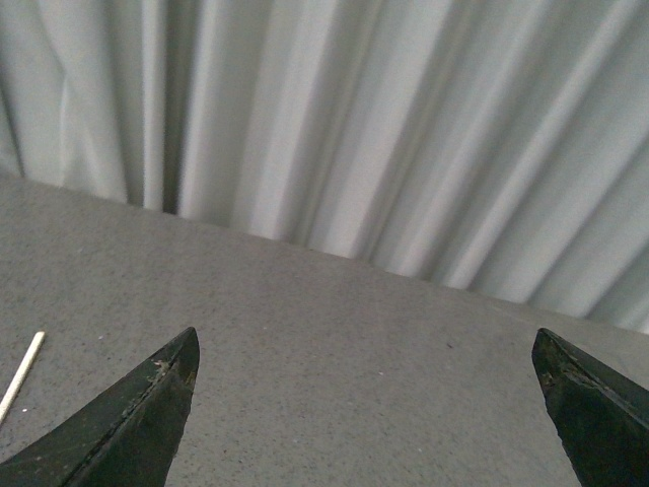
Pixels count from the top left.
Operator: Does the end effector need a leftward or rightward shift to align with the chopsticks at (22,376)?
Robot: left
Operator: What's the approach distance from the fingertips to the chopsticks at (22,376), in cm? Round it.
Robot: 18 centimetres forward.
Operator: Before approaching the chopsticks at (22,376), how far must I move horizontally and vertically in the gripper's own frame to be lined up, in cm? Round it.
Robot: 28 centimetres left and 21 centimetres down.
